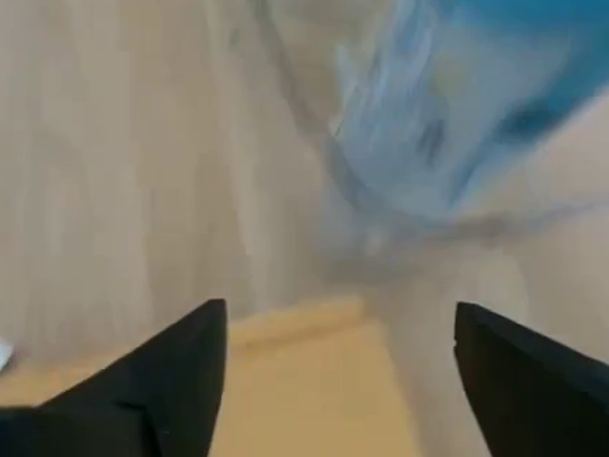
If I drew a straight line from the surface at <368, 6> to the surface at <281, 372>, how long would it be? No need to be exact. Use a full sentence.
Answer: The 3D distance between the surface at <368, 6> and the surface at <281, 372> comes to 23 centimeters.
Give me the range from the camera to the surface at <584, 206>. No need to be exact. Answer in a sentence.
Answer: The distance from the camera to the surface at <584, 206> comes out to 27 centimeters.
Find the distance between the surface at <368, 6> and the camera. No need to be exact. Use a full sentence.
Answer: The z-distance from the camera to the surface at <368, 6> is 30 centimeters.
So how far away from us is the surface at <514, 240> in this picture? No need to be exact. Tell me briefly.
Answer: The camera depth at the surface at <514, 240> is 26 centimeters.
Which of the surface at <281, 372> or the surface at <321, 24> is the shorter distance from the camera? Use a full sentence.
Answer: Measured from the camera, the closer of the surface at <281, 372> and the surface at <321, 24> is the surface at <281, 372>.
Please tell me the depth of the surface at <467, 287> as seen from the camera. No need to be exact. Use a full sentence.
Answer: The surface at <467, 287> has a depth from the camera of 24 centimeters.
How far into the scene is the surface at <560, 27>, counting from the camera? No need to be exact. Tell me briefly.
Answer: The camera depth at the surface at <560, 27> is 8 centimeters.
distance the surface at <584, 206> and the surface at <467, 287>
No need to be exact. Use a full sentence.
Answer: The 3D distance between the surface at <584, 206> and the surface at <467, 287> comes to 10 centimeters.
